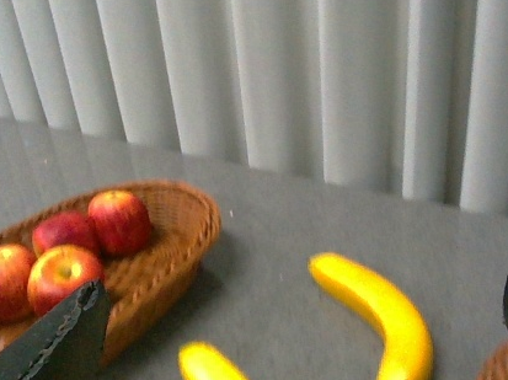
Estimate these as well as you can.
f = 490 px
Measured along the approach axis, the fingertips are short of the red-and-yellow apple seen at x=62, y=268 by 25.6 cm.
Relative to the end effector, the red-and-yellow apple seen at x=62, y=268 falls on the left.
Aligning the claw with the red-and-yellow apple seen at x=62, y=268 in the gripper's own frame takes 17.4 cm to the left and 21.3 cm down.
